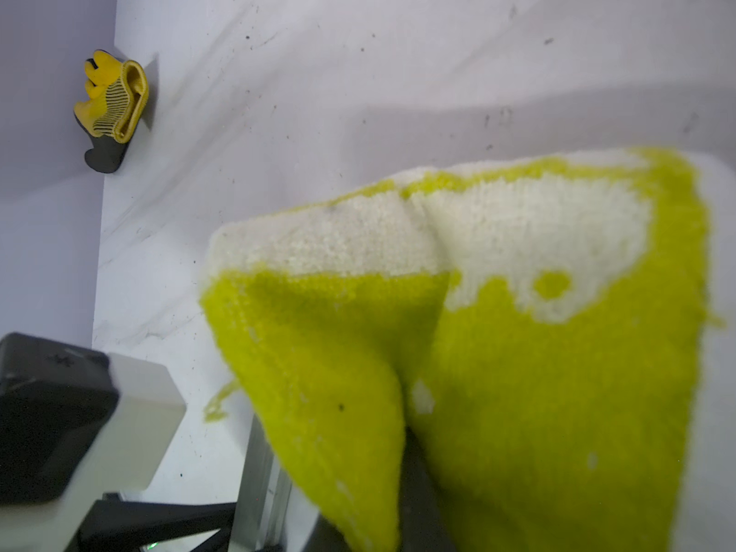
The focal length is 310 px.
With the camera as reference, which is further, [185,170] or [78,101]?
[78,101]

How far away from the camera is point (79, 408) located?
8.7 cm

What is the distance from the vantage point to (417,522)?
0.200ft

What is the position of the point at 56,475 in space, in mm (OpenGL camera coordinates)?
(-85, -51, -87)

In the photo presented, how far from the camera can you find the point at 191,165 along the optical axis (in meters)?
0.260

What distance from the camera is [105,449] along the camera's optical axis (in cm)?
9.3

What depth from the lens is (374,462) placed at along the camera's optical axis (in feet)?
0.227

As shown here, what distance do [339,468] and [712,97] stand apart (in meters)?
0.120

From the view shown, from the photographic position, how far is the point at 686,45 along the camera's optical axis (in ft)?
0.251

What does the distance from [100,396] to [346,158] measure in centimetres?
12.3

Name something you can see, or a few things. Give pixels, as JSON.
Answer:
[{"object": "cloth", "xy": [537, 383]}]

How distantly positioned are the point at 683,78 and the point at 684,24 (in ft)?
0.045

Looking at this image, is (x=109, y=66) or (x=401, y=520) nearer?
(x=401, y=520)

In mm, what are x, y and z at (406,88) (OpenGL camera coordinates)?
(16, 74, -129)

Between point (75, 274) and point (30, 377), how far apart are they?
513 millimetres

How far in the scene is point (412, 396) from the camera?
0.090 metres

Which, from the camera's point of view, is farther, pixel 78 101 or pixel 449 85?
pixel 78 101

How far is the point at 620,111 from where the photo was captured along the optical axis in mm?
83
